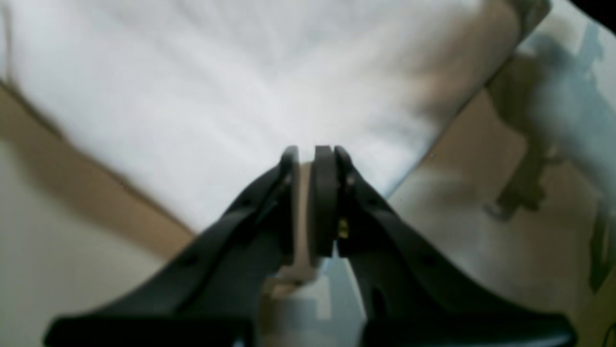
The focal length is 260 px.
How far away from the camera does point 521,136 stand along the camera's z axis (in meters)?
0.149

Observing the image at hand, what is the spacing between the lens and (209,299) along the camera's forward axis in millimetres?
54

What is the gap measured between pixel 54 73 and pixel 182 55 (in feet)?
0.206

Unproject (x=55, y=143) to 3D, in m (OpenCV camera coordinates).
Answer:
(-0.133, -0.017, 0.133)

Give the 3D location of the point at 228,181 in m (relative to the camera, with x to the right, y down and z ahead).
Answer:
(-0.044, 0.003, 0.135)

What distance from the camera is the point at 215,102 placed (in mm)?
144

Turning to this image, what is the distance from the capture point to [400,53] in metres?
0.149

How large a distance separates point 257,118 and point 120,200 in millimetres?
81

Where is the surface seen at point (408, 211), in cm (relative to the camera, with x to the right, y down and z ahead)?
(5.1, 1.9, 14.0)

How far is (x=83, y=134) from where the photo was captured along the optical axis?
0.129 meters

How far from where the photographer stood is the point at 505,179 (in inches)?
5.74

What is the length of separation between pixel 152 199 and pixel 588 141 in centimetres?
24.5

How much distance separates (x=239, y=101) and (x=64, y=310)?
13.4 cm

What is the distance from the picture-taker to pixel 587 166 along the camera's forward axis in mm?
149

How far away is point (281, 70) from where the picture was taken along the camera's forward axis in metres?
0.150

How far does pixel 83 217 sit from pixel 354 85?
158 millimetres

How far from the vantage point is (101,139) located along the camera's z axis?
130mm

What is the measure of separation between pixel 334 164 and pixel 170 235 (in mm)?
90
